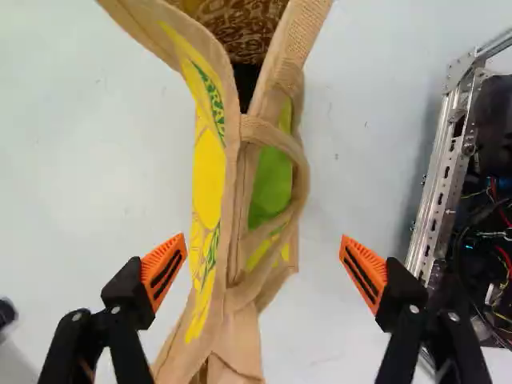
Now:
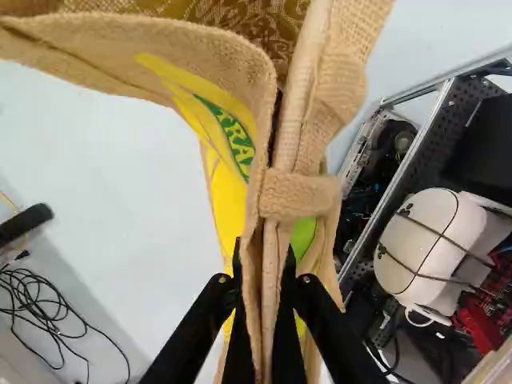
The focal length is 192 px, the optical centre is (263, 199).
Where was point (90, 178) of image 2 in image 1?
[57, 254]
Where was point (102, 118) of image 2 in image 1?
[67, 166]
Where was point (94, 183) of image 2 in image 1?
[63, 259]
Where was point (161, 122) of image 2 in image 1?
[147, 155]
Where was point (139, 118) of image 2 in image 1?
[117, 155]
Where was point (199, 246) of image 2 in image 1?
hidden
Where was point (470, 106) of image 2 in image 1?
out of view
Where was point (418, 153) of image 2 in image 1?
out of view
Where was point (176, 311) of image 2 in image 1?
out of view
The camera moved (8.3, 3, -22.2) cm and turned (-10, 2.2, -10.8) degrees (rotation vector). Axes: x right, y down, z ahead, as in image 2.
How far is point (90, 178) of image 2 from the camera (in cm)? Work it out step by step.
Same point in image 1: (57, 254)
Lens distortion: too large to triangulate
Depth ~ 65.6 cm
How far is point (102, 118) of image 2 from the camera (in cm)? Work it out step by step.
Same point in image 1: (67, 166)
Lens distortion: small
With the camera's turn undone = (67, 166) rotated by (10, -2.2, 10.8) degrees = (51, 86)
Shift in x = 51 - 102 = -51 px
Pixels from centre = 51 - 263 = -212 px
Depth = (focal length * move right - pixels from centre * move ahead) / shift = (192 * 8.3 - (-212) * (-22.2)) / (-51) = (1593.6 - 4706.4) / (-51) = -3112.8 / (-51) = 61.0 cm
